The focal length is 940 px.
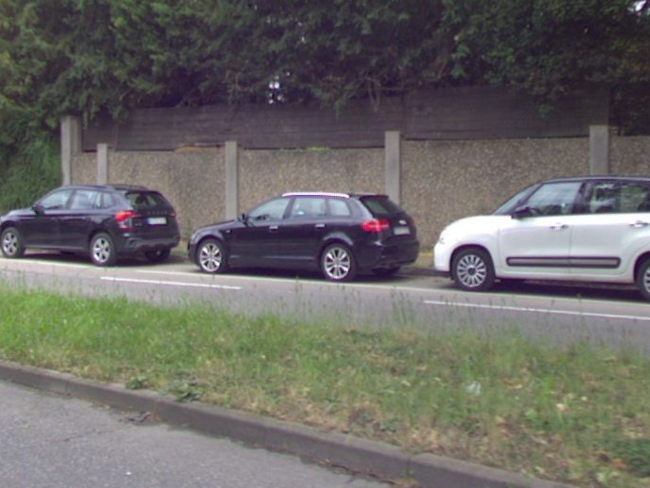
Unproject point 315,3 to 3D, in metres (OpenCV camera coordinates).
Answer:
(-0.21, -5.44, 21.49)

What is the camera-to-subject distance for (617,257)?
12.5 meters

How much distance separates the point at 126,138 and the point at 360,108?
21.8 ft

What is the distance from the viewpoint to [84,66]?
71.9ft

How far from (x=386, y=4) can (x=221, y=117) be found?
5.48 metres

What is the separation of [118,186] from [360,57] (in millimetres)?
5694

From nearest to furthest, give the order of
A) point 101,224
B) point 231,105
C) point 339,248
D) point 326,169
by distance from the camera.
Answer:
1. point 339,248
2. point 101,224
3. point 326,169
4. point 231,105

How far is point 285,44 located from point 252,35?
2153 millimetres

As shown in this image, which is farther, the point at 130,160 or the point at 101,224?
the point at 130,160

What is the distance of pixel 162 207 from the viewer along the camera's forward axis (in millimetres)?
18175

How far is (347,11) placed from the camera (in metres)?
17.7

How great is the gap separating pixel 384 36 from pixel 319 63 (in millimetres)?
1521

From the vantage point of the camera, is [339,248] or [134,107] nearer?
[339,248]

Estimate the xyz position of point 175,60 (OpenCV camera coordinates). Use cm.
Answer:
(-337, -400, 2075)

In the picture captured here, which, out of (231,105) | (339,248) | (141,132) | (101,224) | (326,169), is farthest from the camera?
(141,132)

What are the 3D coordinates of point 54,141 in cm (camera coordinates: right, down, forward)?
(-697, -254, 2363)

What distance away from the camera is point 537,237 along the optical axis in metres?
13.1

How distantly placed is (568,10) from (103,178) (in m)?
11.9

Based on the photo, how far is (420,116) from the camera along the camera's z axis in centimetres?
1847

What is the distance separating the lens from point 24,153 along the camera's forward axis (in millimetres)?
23768

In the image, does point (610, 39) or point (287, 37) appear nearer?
point (610, 39)

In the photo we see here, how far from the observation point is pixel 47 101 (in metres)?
23.1

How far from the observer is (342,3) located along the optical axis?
17918 millimetres
